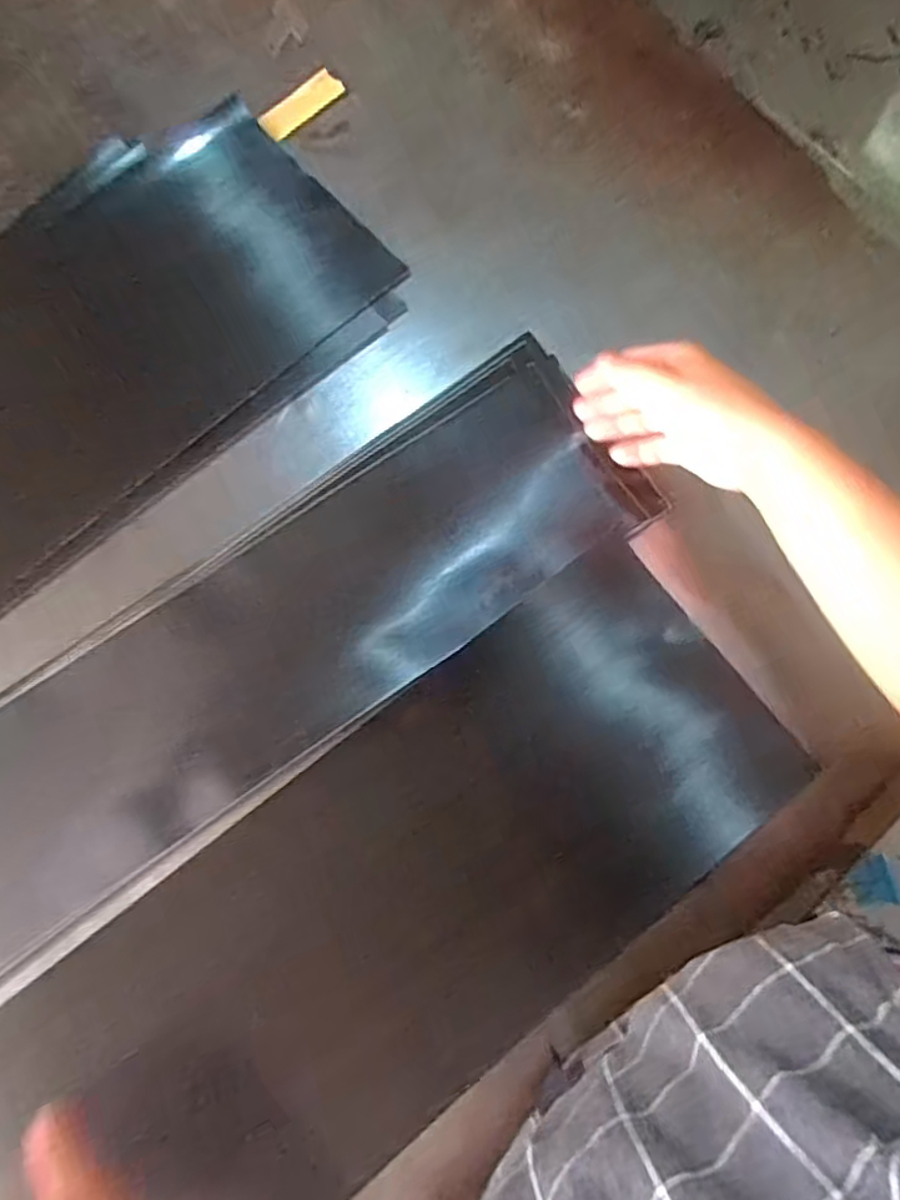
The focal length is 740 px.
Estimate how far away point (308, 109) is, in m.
0.60
